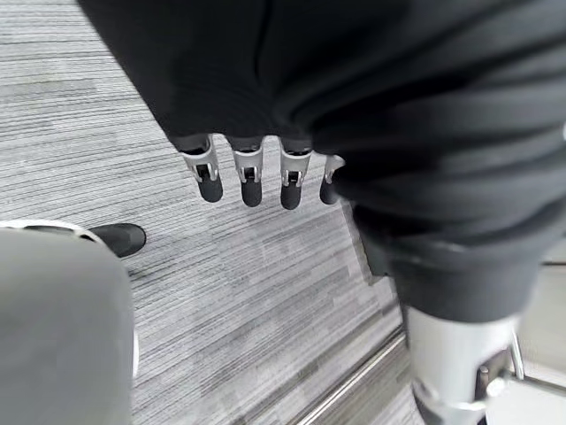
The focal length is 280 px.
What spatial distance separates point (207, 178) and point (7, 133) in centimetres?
52.8

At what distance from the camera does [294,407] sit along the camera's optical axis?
724 millimetres

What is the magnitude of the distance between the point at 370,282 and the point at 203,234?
0.552 m

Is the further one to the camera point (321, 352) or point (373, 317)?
point (373, 317)

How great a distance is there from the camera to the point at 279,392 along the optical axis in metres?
0.701

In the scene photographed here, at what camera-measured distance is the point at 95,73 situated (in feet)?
1.704

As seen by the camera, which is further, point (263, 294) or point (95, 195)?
point (263, 294)

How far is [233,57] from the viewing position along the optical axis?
0.057 meters

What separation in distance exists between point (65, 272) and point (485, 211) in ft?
0.557

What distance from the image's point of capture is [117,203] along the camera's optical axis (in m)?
0.530

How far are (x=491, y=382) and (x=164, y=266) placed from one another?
590 millimetres

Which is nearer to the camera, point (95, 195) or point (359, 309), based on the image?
point (95, 195)

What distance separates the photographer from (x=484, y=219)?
0.052 meters

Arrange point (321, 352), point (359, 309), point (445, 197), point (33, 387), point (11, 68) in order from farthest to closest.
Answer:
point (359, 309) → point (321, 352) → point (11, 68) → point (33, 387) → point (445, 197)

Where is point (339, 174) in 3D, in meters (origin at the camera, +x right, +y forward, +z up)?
(0.013, 0.072, 0.014)

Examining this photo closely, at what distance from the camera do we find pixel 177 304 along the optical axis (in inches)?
22.84

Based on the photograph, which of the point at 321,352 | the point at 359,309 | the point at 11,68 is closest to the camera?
the point at 11,68

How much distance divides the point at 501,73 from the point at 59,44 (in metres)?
0.707

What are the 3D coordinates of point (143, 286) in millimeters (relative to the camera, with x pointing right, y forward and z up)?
(-288, 549, -114)

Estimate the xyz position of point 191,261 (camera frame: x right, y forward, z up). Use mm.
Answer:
(-211, 597, -70)

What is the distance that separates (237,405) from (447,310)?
718mm

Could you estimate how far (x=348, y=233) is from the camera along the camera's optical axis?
843 mm

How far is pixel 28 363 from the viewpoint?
0.114 m
